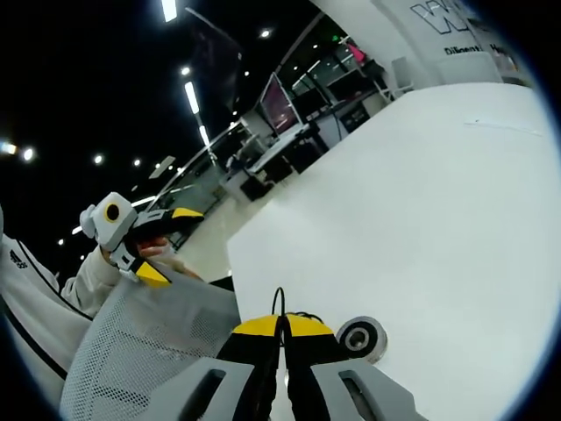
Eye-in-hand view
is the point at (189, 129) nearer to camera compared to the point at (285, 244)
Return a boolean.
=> false
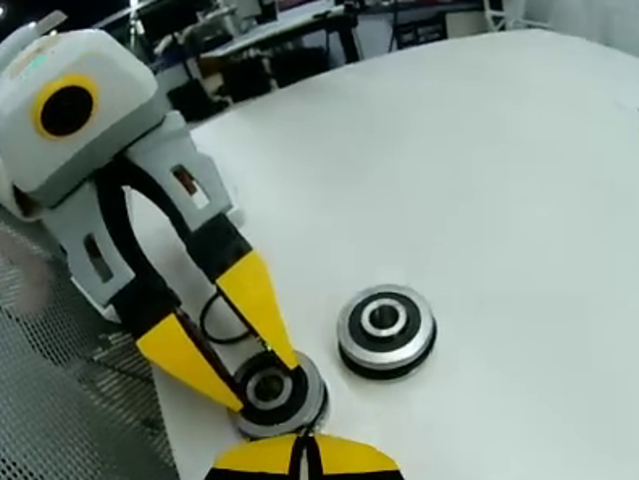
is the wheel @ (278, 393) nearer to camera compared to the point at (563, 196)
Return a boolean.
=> true
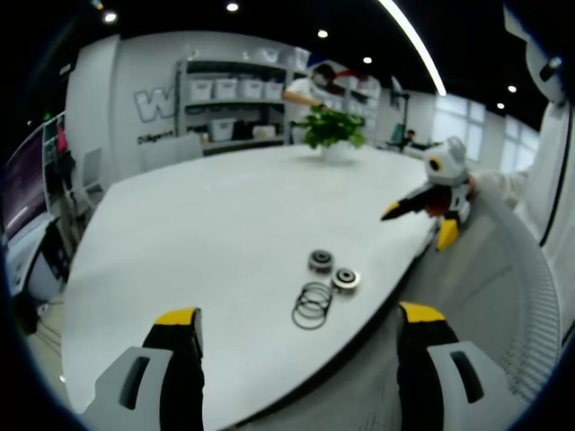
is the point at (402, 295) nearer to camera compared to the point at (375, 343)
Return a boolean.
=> false
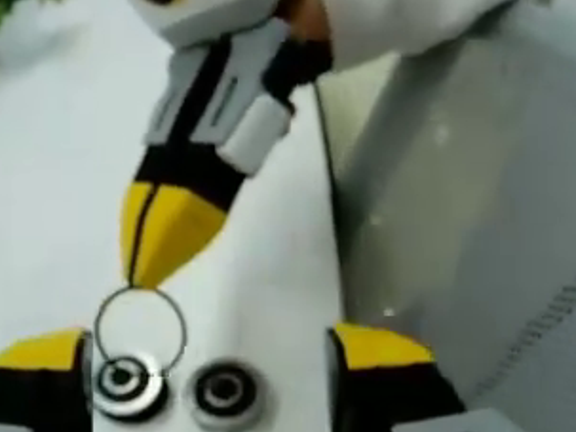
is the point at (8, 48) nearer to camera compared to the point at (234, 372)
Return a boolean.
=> false
